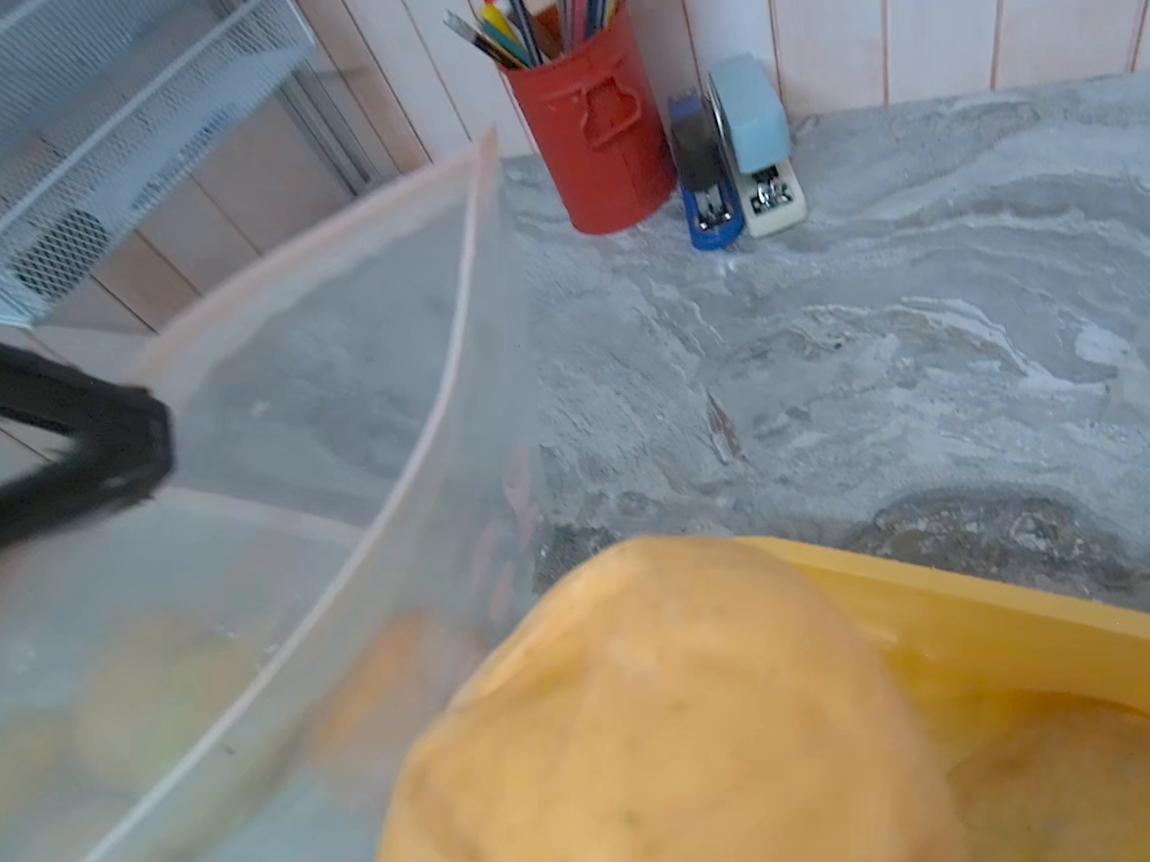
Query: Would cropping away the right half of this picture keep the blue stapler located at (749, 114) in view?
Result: no
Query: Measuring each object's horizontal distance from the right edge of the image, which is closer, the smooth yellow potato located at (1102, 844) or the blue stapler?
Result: the smooth yellow potato
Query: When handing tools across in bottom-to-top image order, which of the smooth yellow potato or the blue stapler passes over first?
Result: the smooth yellow potato
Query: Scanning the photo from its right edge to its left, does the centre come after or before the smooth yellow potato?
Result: after
